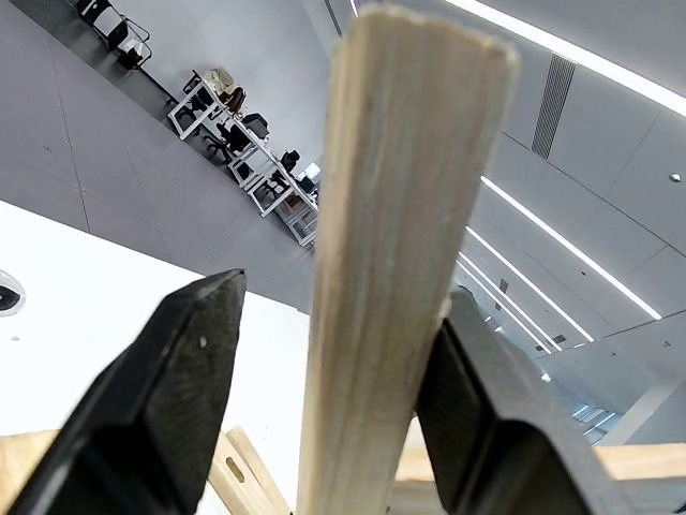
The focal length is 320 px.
How far into the scene is the spot at (x=16, y=319), counting from the camera?
A. 278 mm B. 168 mm
A. 278 mm
What distance is there between the spot at (x=172, y=299) and the spot at (x=180, y=350)?
13 mm
Length of the straight line joining the spot at (x=16, y=319) and the spot at (x=440, y=262)?
A. 148 mm B. 372 mm C. 235 mm D. 94 mm
B. 372 mm
How far off is the spot at (x=426, y=278) from the spot at (x=14, y=251)?
A. 663 mm B. 428 mm
B. 428 mm
